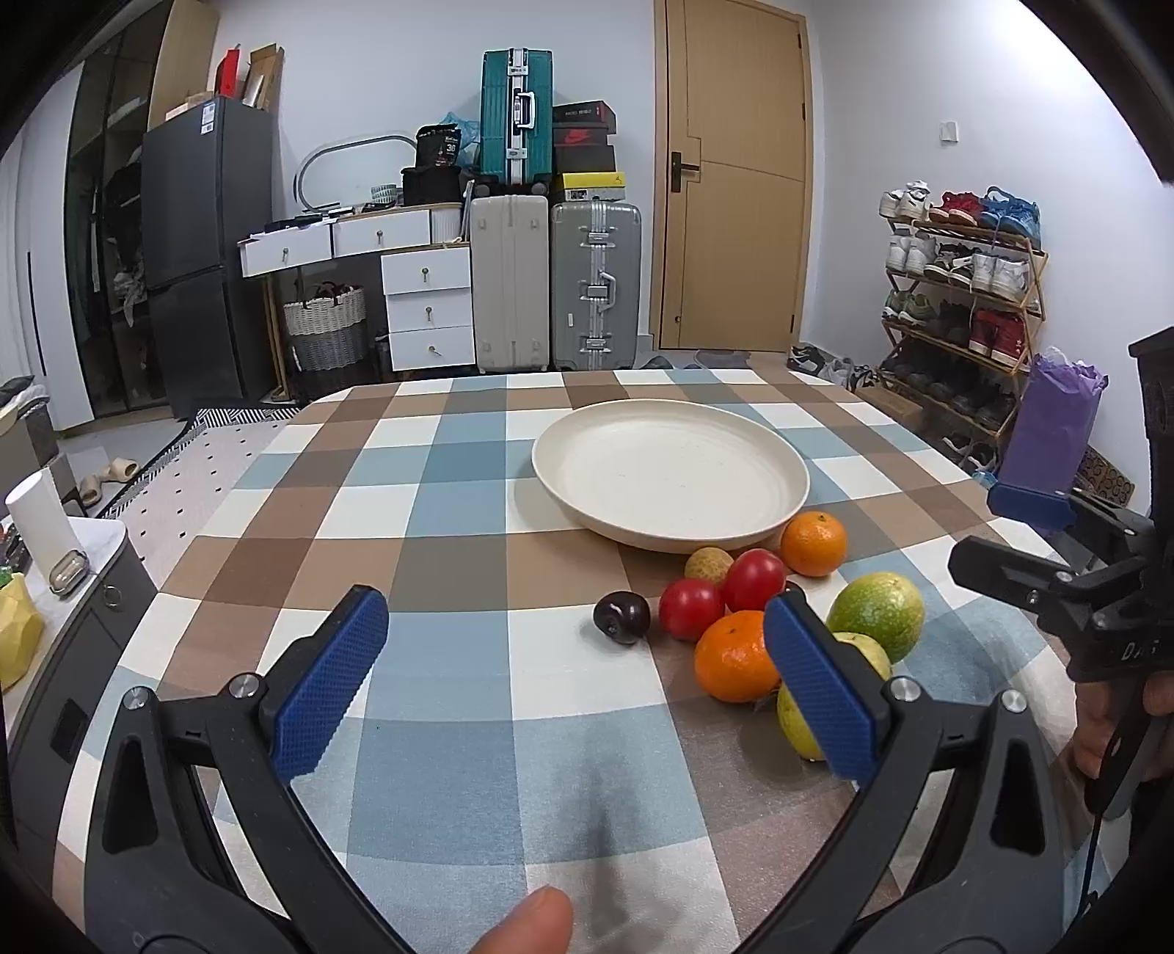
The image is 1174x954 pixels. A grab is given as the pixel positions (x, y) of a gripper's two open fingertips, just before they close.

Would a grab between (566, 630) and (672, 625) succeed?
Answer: No

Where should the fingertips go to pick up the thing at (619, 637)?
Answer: [[611, 677], [621, 587]]

